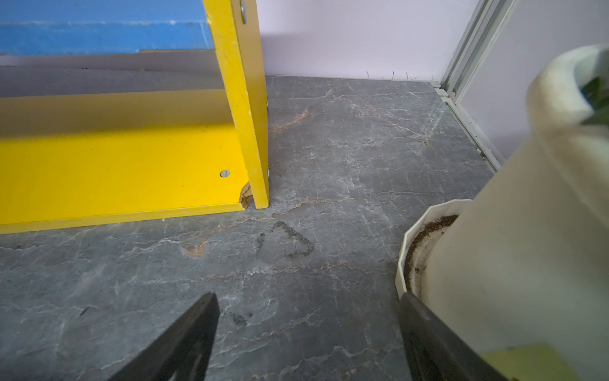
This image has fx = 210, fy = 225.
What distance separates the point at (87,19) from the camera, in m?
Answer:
0.096 m
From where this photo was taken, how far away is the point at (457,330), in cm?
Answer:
11.4 cm
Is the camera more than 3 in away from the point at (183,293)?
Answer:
Yes
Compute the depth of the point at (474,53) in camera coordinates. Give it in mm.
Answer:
325 mm
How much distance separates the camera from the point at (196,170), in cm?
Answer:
21.5 cm
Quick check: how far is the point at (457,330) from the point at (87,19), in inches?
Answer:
9.0 in
